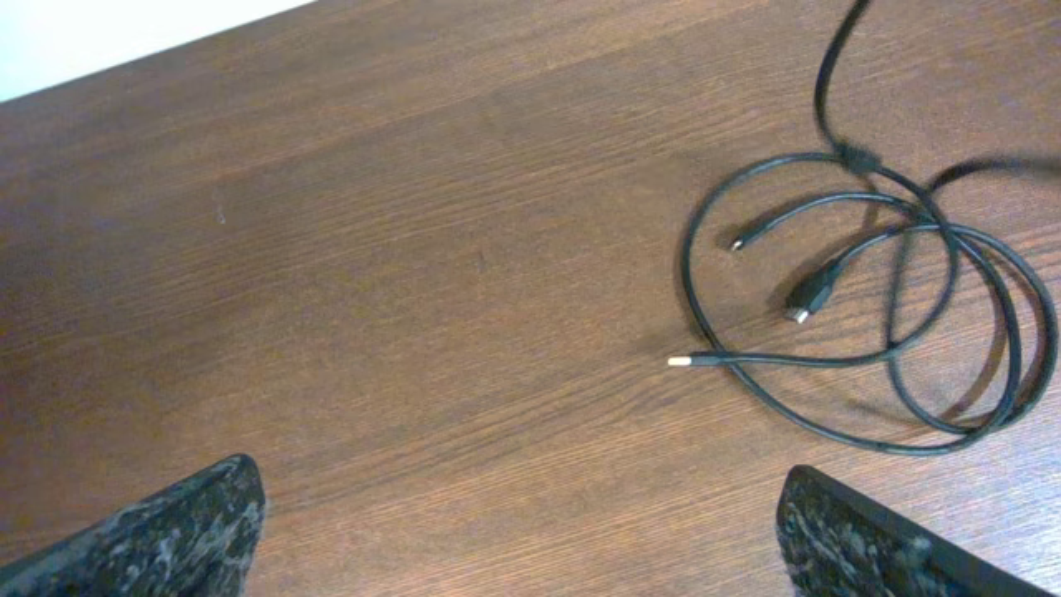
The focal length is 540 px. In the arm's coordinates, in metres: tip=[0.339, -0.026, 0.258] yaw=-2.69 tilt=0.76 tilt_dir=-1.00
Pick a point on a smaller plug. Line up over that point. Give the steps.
Smaller plug: at (808, 297)
Going straight down, the gripper lands at: (576, 470)
Gap right in the image: about 0.159 m
Gap up in the image: about 0.112 m
Image right, in the arm's axes = (cos(yaw), sin(yaw)) = (cos(-2.69), sin(-2.69)) = (-0.900, -0.436)
Image up, in the arm's axes = (-sin(yaw), cos(yaw)) = (0.436, -0.900)
Move = gap right * image right + gap up * image up = 0.159 * (-0.900, -0.436) + 0.112 * (0.436, -0.900) = (-0.094, -0.170) m
Goal = tip + move = (0.339, -0.026) + (-0.094, -0.170) = (0.245, -0.196) m
Length of the move = sqrt((-0.094)^2 + (-0.170)^2) = 0.194 m
Lined up to begin with (within 0.02 m)? 0.194 >= 0.02, so no
